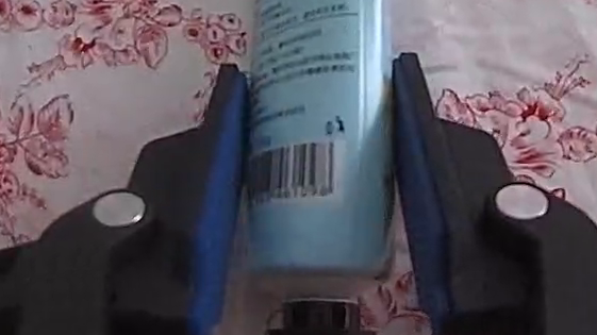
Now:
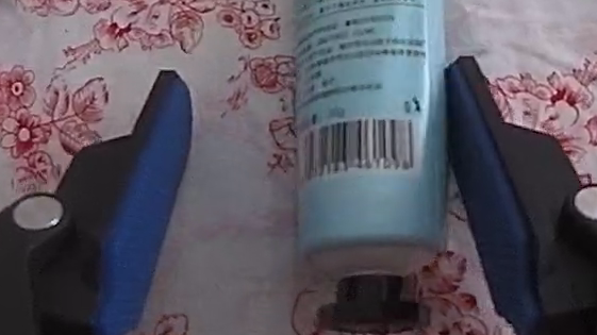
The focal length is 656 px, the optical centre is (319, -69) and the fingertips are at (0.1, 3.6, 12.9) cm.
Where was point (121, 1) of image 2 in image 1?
[85, 16]
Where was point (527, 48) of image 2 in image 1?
[494, 64]
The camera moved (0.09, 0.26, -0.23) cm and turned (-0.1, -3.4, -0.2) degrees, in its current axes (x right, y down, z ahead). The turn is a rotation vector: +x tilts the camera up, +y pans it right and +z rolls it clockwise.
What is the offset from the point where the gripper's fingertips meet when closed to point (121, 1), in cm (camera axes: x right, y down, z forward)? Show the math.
Same point in image 1: (85, 16)
Lens distortion: too large to triangulate
Depth by eye ≈ 14.8 cm
Right of the camera = (x - centre x) × depth / focal length = (121 - 319) × 14.8 / 656 = -4.5 cm
Down from the camera = (y - centre y) × depth / focal length = (1 - (-69)) × 14.8 / 656 = 1.6 cm
From the fingertips = (right, down, depth) - fingertips = (-4.5, 1.6, 14.8) - (0.1, 3.6, 12.9) = (-4.6, -2.0, 1.9) cm
Between the fingers? no
